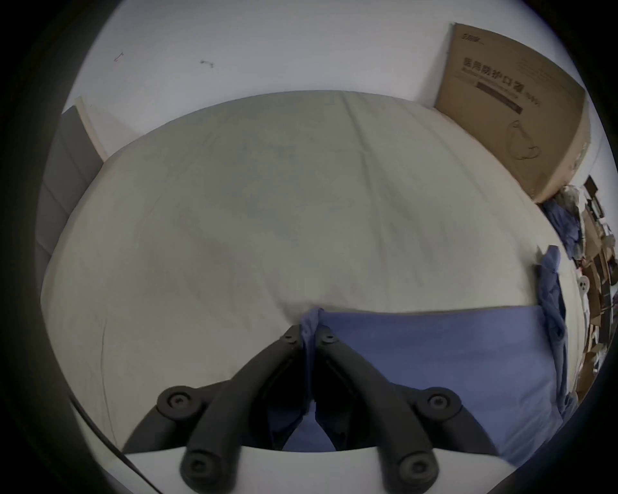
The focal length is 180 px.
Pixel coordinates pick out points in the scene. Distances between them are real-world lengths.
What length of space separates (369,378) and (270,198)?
0.565 ft

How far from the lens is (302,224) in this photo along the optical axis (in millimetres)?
163

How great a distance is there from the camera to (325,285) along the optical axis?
5.30 inches

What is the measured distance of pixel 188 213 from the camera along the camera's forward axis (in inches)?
6.85

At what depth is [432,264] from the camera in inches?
5.60

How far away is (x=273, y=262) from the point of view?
0.144 metres

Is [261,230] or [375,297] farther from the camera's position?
[261,230]

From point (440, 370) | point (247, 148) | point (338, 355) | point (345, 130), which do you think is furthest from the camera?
point (345, 130)

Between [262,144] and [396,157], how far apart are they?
0.202 meters

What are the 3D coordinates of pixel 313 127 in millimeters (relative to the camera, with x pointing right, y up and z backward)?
(8, 212, -277)

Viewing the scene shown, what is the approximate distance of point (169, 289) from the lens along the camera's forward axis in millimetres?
129

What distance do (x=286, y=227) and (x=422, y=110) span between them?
0.697 meters

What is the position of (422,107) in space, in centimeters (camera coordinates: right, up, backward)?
(44.2, 54.9, -48.1)

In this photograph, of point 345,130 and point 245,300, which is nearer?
point 245,300

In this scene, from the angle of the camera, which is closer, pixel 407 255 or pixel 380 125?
pixel 407 255

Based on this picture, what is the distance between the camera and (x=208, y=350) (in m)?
0.107

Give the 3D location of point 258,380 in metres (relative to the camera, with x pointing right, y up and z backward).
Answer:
(-0.019, -0.050, -0.055)

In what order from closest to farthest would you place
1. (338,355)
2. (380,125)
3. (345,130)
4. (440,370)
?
1. (338,355)
2. (440,370)
3. (345,130)
4. (380,125)

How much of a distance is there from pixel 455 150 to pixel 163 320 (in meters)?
0.547

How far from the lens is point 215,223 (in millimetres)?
165

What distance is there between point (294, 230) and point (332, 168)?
10.3cm

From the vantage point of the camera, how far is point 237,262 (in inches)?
5.66

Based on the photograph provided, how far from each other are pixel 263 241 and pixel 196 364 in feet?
0.379
